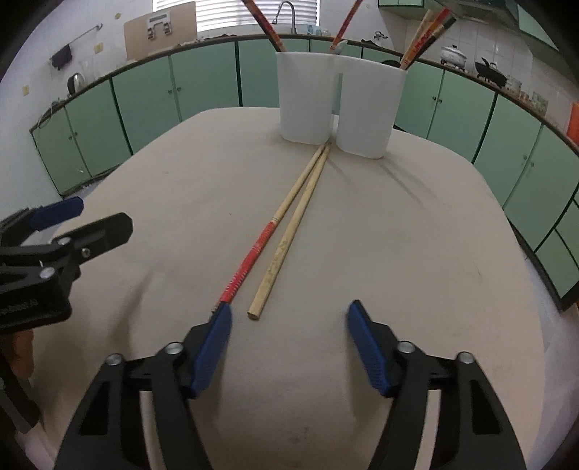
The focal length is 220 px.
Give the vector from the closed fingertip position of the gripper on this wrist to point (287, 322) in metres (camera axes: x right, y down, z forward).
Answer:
(-0.002, 0.006, -0.012)

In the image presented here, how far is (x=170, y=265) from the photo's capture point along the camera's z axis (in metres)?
0.141

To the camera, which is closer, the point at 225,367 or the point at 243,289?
the point at 225,367

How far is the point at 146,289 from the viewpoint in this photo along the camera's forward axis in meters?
0.127

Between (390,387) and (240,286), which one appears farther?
(240,286)

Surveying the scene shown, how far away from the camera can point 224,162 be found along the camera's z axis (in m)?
0.232

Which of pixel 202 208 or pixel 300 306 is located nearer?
pixel 300 306

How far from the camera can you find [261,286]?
0.127 meters

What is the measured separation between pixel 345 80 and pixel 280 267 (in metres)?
0.205

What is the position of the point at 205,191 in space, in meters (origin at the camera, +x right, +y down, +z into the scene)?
(-0.079, -0.052, 0.197)

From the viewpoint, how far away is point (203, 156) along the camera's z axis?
24.6cm

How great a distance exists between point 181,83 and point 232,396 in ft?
5.247

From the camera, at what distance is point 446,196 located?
0.202 meters

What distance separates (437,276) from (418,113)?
191.6cm

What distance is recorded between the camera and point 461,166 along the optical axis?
0.264 m

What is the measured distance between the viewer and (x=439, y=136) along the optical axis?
4.128 ft

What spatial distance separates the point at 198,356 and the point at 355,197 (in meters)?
0.174

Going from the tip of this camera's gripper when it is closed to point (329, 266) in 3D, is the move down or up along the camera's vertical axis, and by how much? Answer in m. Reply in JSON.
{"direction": "up", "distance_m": 0.023}

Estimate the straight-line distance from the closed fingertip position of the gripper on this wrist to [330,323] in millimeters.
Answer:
26

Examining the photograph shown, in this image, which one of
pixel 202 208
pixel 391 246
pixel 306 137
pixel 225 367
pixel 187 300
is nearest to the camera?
pixel 225 367

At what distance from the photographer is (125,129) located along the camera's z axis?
42.48 inches

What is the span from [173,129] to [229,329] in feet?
1.300

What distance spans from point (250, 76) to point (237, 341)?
1.578 meters

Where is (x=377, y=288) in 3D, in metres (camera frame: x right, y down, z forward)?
(0.055, 0.027, 0.131)

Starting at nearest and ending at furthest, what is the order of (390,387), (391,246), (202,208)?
(390,387) < (391,246) < (202,208)

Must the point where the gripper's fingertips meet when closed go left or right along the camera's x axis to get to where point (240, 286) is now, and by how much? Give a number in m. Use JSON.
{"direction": "left", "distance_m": 0.031}

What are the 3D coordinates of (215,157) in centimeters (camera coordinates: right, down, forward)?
(-8.9, -10.6, 24.2)
